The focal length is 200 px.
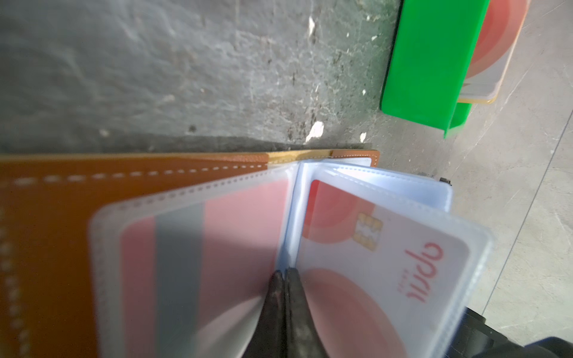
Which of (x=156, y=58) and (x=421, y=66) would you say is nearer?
(x=156, y=58)

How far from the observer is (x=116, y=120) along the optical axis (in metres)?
0.043

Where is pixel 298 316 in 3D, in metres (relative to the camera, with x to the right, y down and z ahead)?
(0.004, 0.046, 0.066)

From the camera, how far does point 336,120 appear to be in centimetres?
10.4

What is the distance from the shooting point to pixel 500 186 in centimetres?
51.4

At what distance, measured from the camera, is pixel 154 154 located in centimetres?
5.0

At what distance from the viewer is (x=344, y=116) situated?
0.108 m

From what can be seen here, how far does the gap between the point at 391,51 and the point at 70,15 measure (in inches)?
5.75

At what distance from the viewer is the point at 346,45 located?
0.093 metres

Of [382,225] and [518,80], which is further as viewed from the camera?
[518,80]

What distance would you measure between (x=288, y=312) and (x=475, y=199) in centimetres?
70.1

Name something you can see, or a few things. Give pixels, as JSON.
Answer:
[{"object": "card holder", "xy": [46, 217]}, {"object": "red circle", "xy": [332, 216]}]

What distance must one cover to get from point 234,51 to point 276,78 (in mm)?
18

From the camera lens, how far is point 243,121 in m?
0.066

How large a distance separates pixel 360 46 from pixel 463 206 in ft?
2.198

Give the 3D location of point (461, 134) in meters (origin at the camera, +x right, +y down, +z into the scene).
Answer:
(0.492, -0.092, 0.560)

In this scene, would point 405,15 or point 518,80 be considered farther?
point 518,80

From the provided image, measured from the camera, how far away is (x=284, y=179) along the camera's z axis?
0.080 meters
